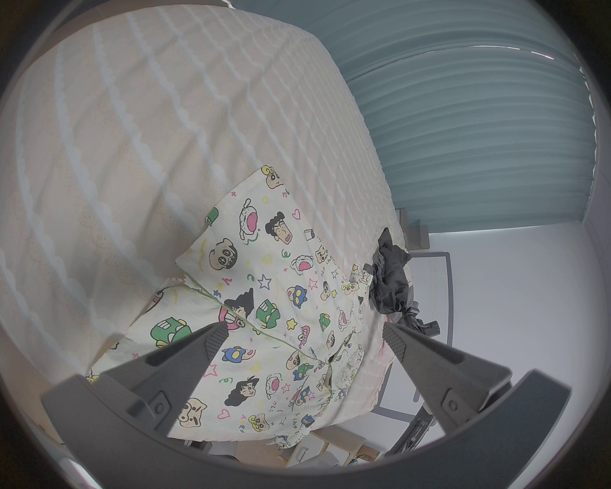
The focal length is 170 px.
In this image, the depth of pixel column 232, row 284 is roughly 197 millimeters.
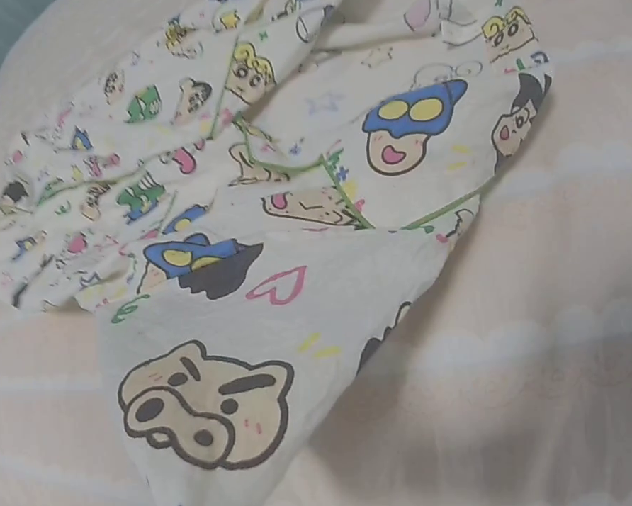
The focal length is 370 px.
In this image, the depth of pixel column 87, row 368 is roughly 232 millimeters.
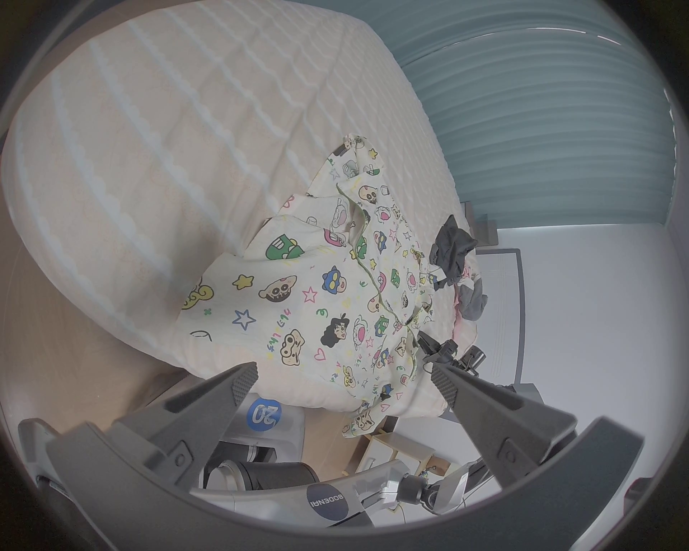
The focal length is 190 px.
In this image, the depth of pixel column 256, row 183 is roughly 209 millimeters.
